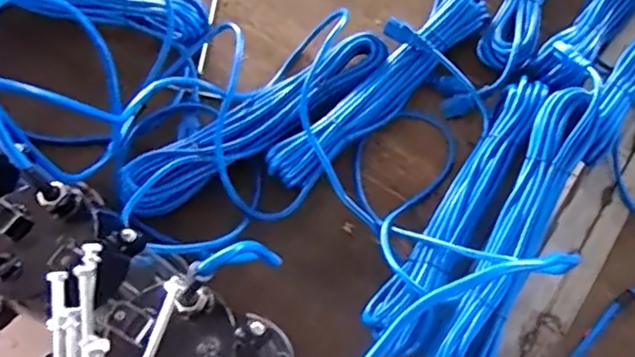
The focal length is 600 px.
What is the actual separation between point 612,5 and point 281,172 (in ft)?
1.596

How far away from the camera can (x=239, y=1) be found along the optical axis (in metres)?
0.839

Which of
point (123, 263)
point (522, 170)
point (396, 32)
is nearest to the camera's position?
point (123, 263)

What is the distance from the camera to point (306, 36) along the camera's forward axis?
2.574 feet

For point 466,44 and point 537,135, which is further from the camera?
point 466,44

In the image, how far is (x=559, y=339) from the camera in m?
0.614

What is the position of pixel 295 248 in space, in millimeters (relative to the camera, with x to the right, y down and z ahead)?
(-22, 76, 670)

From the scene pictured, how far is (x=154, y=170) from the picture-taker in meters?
0.682

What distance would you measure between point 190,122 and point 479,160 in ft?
1.121

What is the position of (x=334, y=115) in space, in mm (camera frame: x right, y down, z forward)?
(20, -74, 698)

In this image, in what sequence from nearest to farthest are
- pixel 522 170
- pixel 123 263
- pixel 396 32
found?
pixel 123 263, pixel 522 170, pixel 396 32

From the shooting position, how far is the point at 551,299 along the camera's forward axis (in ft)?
2.064

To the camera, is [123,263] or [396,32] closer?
[123,263]

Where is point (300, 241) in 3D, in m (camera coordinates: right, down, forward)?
(-0.016, 0.068, 0.677)

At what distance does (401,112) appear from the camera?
730 mm

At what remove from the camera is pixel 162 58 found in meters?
0.733

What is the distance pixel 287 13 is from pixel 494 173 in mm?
371

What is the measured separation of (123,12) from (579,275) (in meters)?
0.620

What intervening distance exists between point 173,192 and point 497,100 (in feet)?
1.287

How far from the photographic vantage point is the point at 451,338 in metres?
0.568

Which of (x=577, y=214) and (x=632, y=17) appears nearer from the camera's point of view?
(x=577, y=214)

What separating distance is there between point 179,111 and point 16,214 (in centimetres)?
30.5

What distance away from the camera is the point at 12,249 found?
0.454 m
